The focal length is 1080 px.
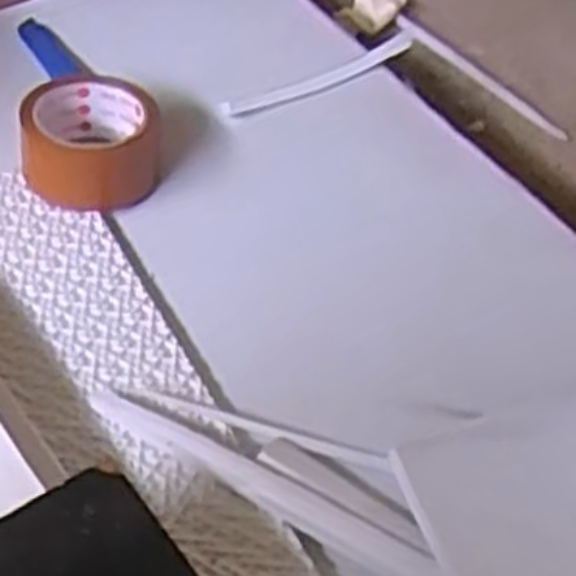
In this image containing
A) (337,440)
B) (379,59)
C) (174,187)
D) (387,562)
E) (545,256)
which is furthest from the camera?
(379,59)

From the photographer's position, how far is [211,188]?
80.1cm

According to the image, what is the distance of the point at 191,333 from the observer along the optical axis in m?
0.713

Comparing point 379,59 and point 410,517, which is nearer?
point 410,517

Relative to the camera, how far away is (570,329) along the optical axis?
679 mm

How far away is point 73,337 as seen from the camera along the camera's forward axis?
69.0 cm

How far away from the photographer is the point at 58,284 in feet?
2.360

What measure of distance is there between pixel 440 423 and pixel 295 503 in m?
0.101

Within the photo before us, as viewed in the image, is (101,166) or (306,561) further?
(101,166)

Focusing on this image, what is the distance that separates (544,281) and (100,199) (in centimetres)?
31.1

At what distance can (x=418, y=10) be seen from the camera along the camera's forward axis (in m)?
1.092

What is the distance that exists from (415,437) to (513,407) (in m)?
0.062

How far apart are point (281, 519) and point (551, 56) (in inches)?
25.02

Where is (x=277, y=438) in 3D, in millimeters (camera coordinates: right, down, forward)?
(-6, 90, 639)

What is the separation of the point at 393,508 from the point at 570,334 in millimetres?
162

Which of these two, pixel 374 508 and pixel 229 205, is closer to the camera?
pixel 374 508

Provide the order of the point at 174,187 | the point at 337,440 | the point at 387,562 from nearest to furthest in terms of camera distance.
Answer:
the point at 387,562, the point at 337,440, the point at 174,187

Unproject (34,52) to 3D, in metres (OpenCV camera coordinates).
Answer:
(-0.217, -0.202, 0.926)

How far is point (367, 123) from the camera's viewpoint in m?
0.827

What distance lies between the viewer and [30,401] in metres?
0.656

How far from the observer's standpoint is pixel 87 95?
799mm

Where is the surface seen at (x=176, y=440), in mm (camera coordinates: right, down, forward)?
(-67, 91, 635)

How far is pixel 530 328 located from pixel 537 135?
33.6cm
